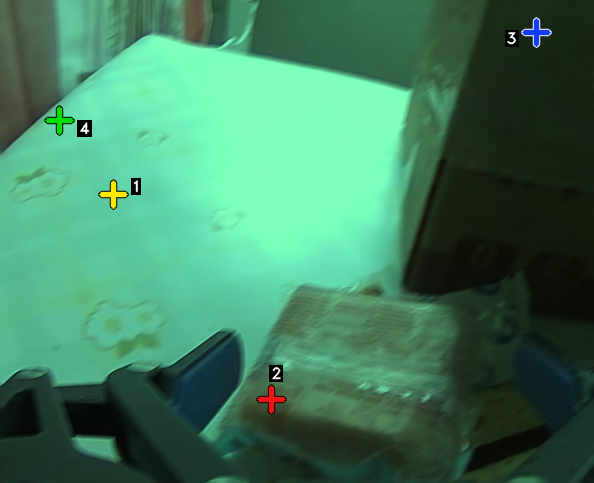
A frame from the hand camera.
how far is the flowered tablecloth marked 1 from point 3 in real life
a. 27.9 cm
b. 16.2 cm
a
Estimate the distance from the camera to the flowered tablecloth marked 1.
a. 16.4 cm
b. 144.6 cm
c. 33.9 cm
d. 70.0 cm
c
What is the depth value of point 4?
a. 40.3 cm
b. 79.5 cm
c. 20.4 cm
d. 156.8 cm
a
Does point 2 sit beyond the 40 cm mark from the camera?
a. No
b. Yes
a
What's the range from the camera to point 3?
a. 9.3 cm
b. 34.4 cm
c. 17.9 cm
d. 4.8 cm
c
